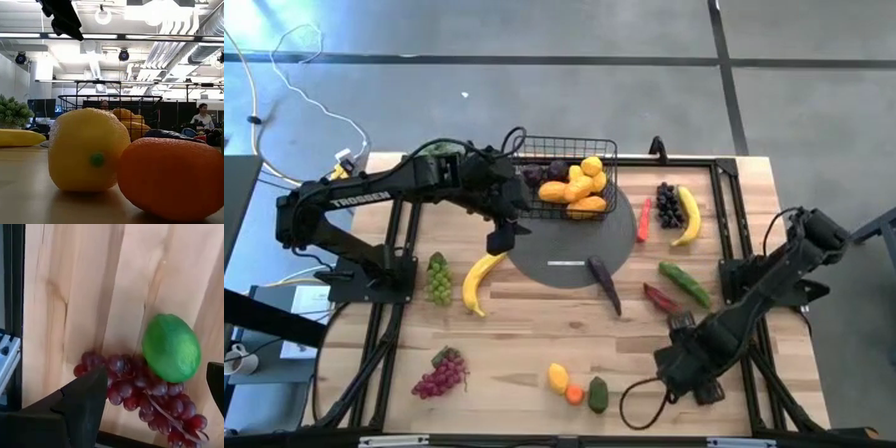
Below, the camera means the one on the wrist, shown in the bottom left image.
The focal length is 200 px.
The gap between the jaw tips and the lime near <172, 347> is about 2.4 in.
